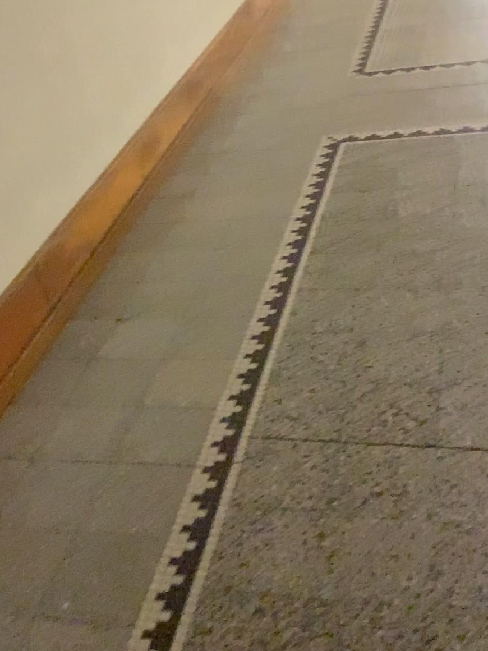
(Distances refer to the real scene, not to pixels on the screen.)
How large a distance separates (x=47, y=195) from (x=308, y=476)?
1186 mm

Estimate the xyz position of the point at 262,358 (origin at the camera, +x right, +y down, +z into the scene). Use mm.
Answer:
(46, 82, 2257)

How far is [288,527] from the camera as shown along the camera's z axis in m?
1.78

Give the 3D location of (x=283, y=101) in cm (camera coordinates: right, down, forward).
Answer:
(17, -95, 375)

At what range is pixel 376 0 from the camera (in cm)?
472

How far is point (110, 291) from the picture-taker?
2653 millimetres

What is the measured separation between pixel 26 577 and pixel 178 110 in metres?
2.25

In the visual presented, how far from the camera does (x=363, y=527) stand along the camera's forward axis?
5.75 feet

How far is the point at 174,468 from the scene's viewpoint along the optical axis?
1969mm

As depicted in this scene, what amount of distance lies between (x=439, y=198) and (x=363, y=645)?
5.30ft

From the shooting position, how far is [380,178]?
3.00 m

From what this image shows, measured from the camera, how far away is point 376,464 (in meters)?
1.89

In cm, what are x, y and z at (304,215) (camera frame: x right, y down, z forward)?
(19, -35, 285)

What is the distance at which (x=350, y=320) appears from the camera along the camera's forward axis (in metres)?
2.34

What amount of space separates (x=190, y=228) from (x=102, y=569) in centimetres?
139

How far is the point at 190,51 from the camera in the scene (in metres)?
3.74
